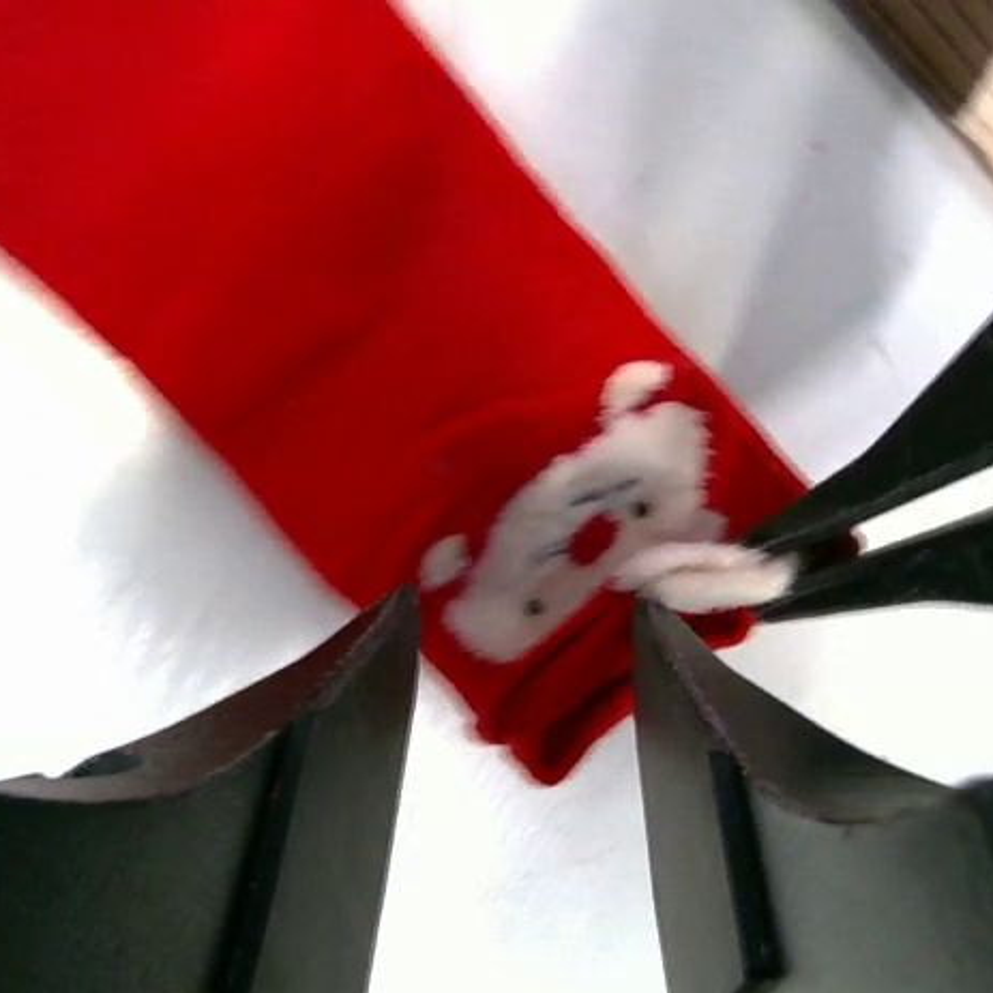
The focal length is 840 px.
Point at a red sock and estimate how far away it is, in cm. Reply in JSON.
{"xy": [260, 191], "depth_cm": 14.6}
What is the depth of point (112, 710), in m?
0.16
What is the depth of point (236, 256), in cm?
14.7
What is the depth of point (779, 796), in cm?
6.7
